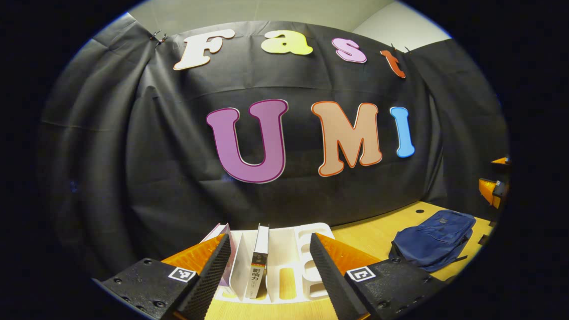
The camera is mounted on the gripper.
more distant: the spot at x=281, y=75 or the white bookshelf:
the spot at x=281, y=75
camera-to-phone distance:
not in the image
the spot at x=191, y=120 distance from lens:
498 mm
